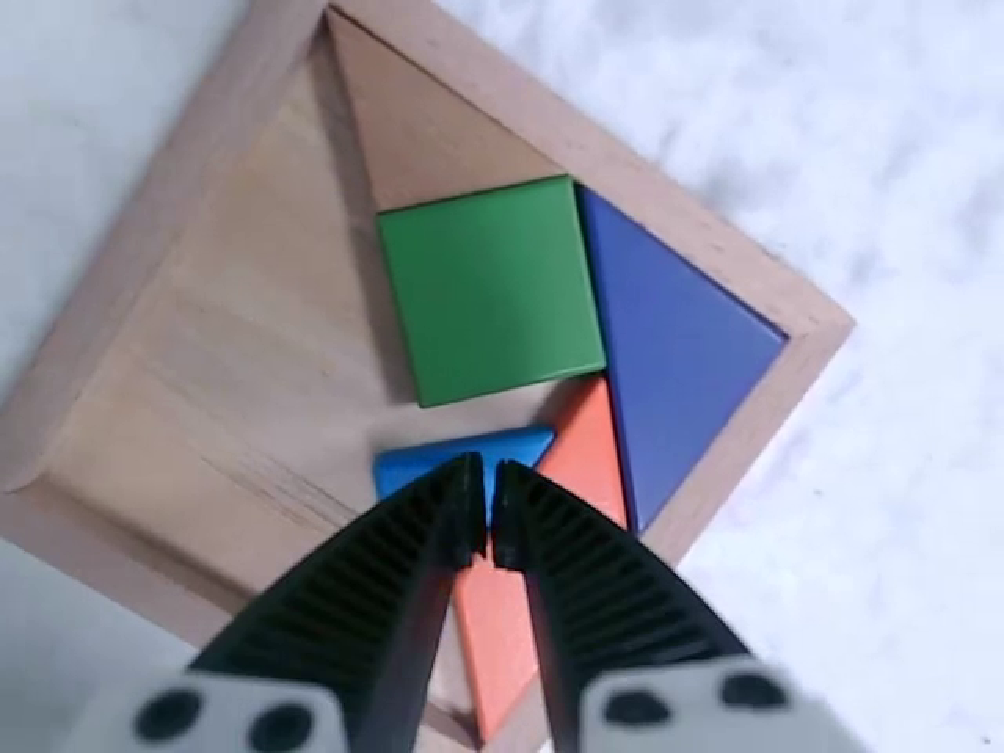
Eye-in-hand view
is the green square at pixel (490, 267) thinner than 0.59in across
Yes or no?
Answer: No.
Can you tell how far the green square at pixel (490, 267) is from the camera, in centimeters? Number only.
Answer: 12.3
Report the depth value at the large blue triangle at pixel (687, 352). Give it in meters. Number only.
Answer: 0.129
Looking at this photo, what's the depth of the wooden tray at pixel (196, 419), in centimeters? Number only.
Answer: 13.2
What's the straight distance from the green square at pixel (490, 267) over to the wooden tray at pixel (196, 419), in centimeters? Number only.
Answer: 6.2
